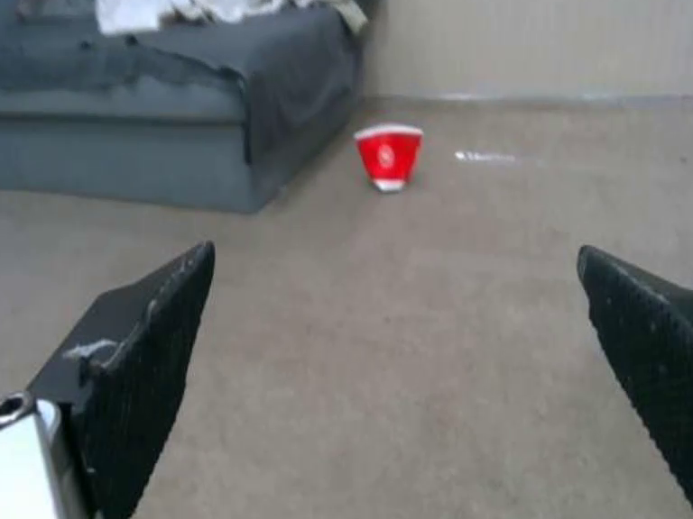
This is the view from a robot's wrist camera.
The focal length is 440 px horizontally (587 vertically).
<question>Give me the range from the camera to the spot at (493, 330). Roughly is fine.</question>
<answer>632 mm</answer>
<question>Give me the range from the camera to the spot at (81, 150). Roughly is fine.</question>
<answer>1075 mm</answer>
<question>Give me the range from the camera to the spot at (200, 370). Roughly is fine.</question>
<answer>601 mm</answer>
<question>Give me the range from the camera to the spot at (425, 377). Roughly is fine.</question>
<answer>568 mm</answer>
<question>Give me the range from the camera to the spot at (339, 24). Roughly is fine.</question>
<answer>1210 mm</answer>
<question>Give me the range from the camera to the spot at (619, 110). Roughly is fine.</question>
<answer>1295 mm</answer>
